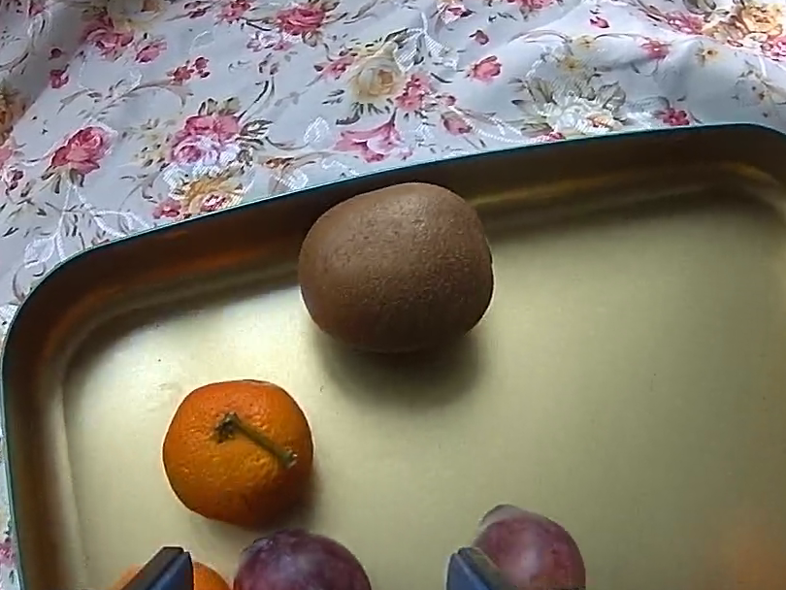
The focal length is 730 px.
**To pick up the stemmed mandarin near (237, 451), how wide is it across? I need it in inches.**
1.7 in

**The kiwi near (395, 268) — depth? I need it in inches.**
7.9 in

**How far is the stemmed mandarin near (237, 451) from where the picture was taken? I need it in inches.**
7.7 in

